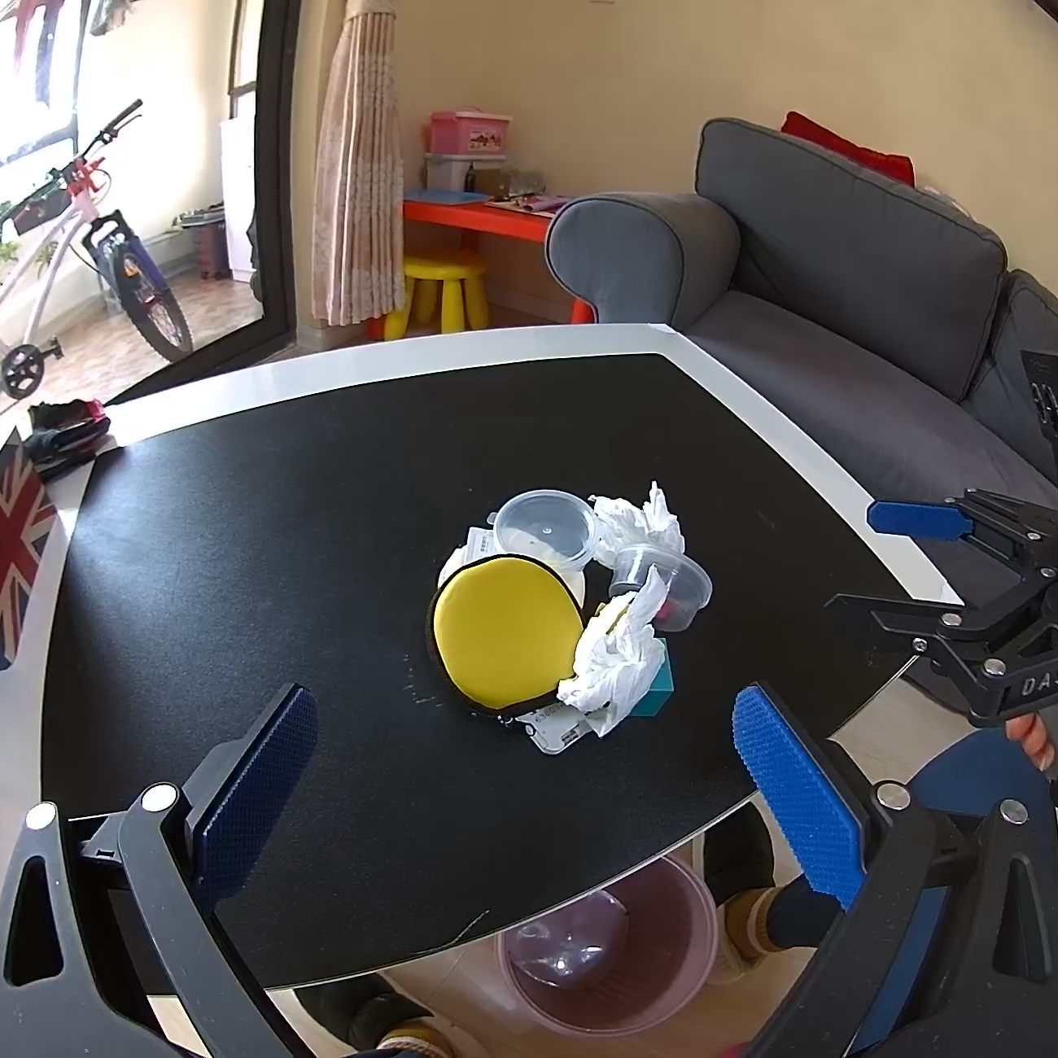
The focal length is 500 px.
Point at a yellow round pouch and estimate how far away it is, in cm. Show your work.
Position in the image: (504, 626)
Edge pixels: (463, 566), (552, 699)
Size in the image = sqrt((552 - 463)^2 + (699 - 566)^2) = 160 px
Physical size: about 7.5 cm
Distance = focal length * physical size / size in the image = 500 * 7.5 / 160 = 23.4 cm
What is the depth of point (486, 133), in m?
1.124
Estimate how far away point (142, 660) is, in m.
0.228
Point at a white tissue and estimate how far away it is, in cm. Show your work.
Position in the image: (618, 652)
Edge pixels: (576, 708), (665, 598)
Size in the image = sqrt((665 - 576)^2 + (708 - 598)^2) = 141 px
Physical size: about 6.4 cm
Distance = focal length * physical size / size in the image = 500 * 6.4 / 141 = 22.7 cm
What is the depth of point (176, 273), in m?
1.822
